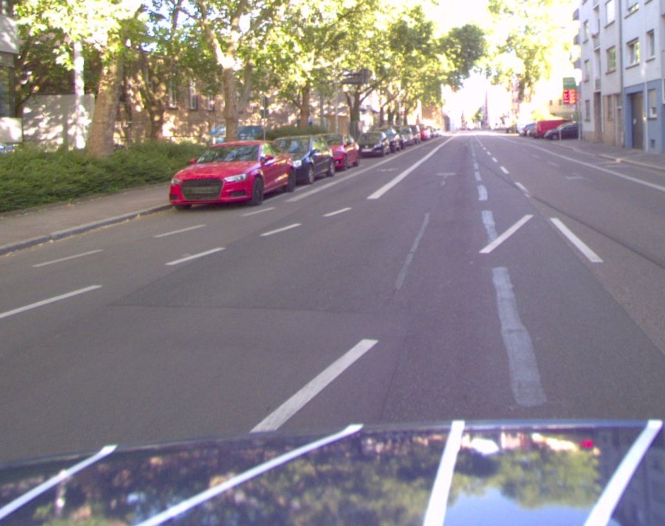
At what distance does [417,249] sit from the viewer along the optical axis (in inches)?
321

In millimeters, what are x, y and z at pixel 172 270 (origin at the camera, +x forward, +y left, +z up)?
(8183, 1894, 0)

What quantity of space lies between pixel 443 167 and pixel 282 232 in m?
13.1

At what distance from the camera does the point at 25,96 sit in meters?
40.5

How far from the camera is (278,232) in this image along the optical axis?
10336mm

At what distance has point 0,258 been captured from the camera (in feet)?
31.8

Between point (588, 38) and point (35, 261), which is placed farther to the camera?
point (588, 38)

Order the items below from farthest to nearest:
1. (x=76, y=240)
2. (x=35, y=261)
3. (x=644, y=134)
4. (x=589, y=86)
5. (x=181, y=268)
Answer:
(x=589, y=86) → (x=644, y=134) → (x=76, y=240) → (x=35, y=261) → (x=181, y=268)

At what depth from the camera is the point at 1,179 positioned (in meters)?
13.0

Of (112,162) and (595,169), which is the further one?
(595,169)

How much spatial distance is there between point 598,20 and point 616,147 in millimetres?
10891

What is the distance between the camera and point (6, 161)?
46.4 ft

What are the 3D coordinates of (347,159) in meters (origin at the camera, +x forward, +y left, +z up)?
(22.78, -0.73, 4.03)

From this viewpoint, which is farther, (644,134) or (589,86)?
(589,86)

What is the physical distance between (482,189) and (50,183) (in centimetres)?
967

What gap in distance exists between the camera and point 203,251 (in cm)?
932

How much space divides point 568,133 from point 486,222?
4510 cm

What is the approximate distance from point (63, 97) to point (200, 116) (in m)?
15.5

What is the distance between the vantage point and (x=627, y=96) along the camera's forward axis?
28.0 meters

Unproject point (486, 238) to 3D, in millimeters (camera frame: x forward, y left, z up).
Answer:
(8470, -2322, 348)

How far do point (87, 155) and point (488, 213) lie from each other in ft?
35.2

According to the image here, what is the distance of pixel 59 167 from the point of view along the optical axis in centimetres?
1532

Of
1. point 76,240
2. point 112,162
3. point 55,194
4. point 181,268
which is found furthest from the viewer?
point 112,162
